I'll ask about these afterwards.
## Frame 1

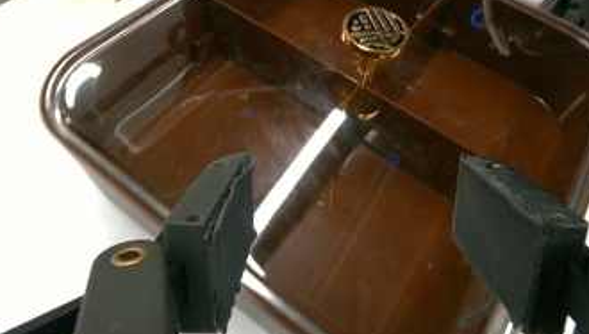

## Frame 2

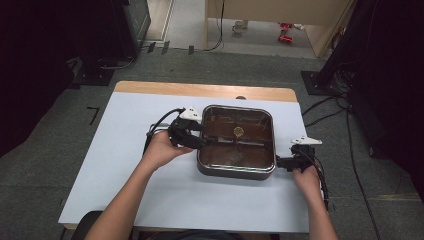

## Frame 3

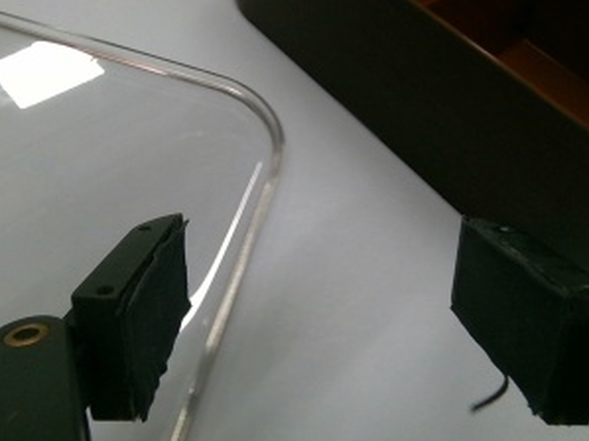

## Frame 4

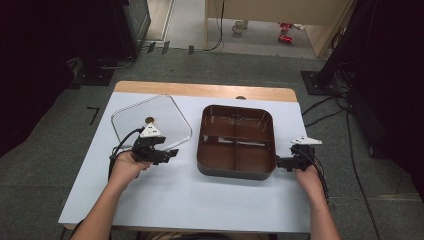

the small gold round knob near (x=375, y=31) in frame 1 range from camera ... 18.6 centimeters
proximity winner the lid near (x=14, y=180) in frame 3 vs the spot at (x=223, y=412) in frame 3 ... The spot at (x=223, y=412) in frame 3
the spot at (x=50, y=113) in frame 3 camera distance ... 18.5 centimeters
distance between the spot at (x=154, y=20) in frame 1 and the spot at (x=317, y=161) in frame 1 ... 12.9 centimeters
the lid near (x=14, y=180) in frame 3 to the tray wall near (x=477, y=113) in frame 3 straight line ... 17.9 centimeters
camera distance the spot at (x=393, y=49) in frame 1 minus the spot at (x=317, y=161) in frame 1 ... -6.7 centimeters
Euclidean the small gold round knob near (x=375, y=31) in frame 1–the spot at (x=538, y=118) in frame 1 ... 16.4 centimeters
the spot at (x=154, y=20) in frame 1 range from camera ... 23.4 centimeters
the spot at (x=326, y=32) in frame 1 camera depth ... 30.4 centimeters
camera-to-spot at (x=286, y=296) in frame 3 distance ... 15.8 centimeters
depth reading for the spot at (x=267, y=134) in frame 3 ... 19.5 centimeters
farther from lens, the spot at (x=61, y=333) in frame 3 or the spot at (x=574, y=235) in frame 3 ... The spot at (x=574, y=235) in frame 3
